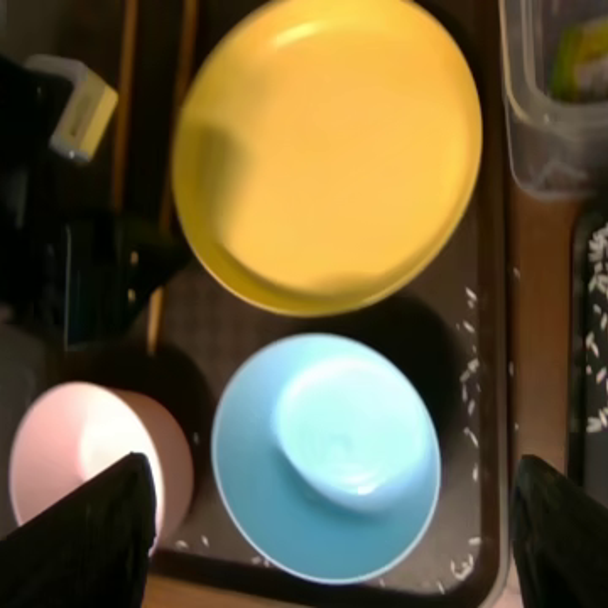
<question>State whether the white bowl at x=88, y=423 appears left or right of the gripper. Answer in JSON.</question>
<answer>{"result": "left"}</answer>
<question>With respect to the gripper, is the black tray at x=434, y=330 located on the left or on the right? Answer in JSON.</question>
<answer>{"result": "right"}</answer>
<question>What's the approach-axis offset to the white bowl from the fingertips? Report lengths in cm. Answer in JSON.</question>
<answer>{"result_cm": 21.6}</answer>
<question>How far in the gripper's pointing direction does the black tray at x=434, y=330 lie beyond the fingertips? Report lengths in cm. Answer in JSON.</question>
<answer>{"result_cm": 19.0}</answer>
